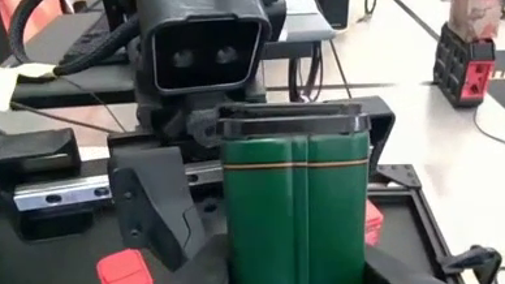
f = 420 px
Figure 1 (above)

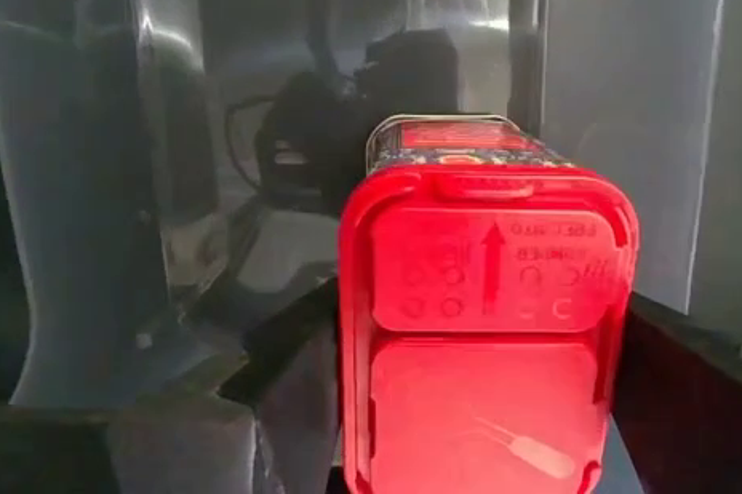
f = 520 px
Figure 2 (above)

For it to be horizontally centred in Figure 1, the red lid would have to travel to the right.
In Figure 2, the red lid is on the right.
